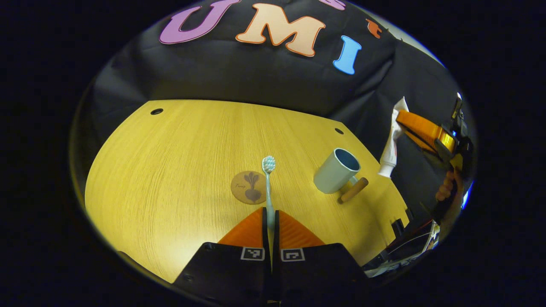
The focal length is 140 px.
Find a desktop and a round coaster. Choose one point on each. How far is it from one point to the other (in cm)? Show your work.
Desktop: pixel (171, 170), depth: about 22.6 cm
Round coaster: pixel (248, 187), depth: about 25.9 cm
Offset in the image plane: about 16.9 cm
Depth offset = 25.9 - 22.6 = 3.3 cm
Total distance = sqrt(offset in the image plane^2 + depth offset^2) = sqrt(16.9^2 + 3.3^2) = 17.2 cm
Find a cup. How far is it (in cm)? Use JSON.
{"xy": [337, 170], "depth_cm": 25.7}
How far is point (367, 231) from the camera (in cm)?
23.5
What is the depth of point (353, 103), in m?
0.693
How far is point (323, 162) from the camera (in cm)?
41.3
